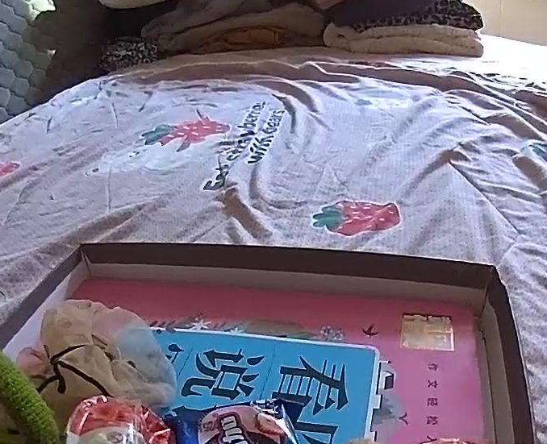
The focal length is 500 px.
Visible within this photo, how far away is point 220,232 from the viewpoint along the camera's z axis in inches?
16.28

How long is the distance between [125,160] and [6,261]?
8.01 inches

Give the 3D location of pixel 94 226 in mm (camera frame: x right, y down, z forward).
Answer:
(-161, -1, 430)

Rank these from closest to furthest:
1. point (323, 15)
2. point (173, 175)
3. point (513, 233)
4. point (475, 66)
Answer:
1. point (513, 233)
2. point (173, 175)
3. point (475, 66)
4. point (323, 15)

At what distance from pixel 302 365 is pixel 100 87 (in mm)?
848

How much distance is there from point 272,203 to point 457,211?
163 mm

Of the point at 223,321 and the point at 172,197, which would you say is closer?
the point at 223,321

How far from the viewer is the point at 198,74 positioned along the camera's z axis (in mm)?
892

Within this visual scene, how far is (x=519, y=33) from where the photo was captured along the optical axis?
2.384 metres

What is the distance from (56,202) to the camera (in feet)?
1.626

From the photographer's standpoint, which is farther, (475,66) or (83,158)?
(475,66)

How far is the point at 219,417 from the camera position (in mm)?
203

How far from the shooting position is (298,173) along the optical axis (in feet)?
1.617

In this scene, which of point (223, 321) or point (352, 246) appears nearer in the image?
point (223, 321)

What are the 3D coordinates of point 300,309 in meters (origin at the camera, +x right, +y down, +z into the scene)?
(0.017, 0.055, 0.312)

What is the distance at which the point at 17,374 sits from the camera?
0.642ft

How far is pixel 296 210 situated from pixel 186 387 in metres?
0.213

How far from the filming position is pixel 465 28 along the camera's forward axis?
1110 millimetres

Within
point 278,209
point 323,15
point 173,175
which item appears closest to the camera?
point 278,209

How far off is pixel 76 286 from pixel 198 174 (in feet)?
0.637

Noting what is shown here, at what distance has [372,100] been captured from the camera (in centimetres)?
68.6

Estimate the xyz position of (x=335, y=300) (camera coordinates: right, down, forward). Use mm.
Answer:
(40, 51, 315)

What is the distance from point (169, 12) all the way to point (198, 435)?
1.267m
